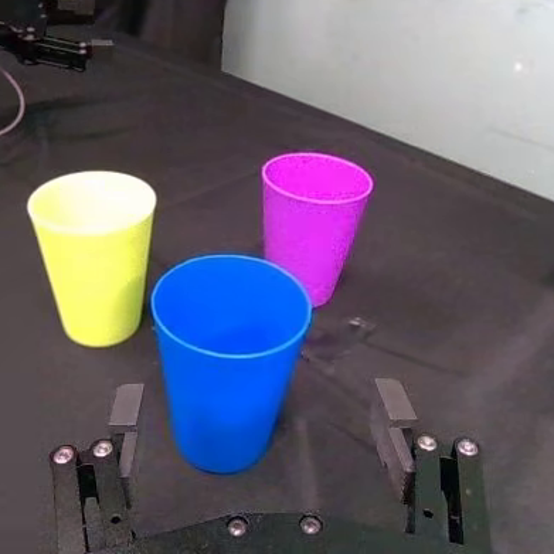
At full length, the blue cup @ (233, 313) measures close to 4 inches.
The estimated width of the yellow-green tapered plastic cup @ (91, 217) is 2 inches.
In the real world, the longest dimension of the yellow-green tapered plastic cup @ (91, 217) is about 4 inches.
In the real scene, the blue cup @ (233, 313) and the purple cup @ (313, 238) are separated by 3 inches, point to point.
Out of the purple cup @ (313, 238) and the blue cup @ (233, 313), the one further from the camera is the purple cup.
